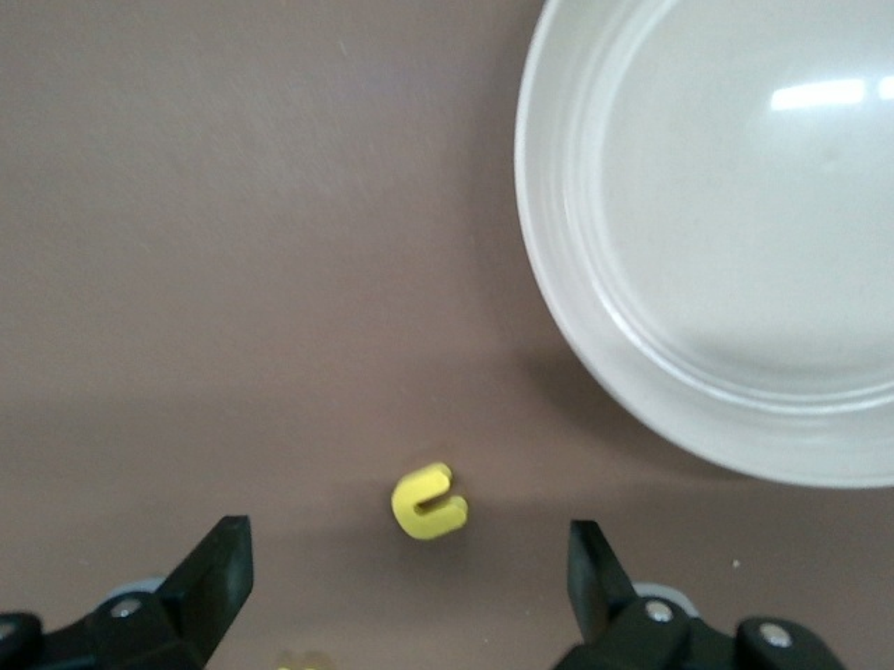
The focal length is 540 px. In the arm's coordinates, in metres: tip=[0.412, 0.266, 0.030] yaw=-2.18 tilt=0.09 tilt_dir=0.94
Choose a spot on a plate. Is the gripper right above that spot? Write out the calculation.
Plate: pixel (706, 143)
Going straight down, the gripper lands at: (429, 488)
Gap right in the picture ≈ 0.093 m
Gap up in the picture ≈ 0.120 m
Picture right, in the arm's axes = (cos(yaw), sin(yaw)) = (cos(-2.18), sin(-2.18)) = (-0.572, -0.820)
Picture up, in the arm's axes = (-sin(yaw), cos(yaw)) = (0.820, -0.572)
Move = gap right × picture right + gap up × picture up = 0.093 × (-0.572, -0.820) + 0.120 × (0.820, -0.572) = (0.045, -0.145) m
Target = tip + move = (0.412, 0.266) + (0.045, -0.145) = (0.457, 0.121) m
Length of the move = √(0.045² + (-0.145)²) = 0.152 m
Lined up (within 0.02 m)? 0.152 ≥ 0.02, so no
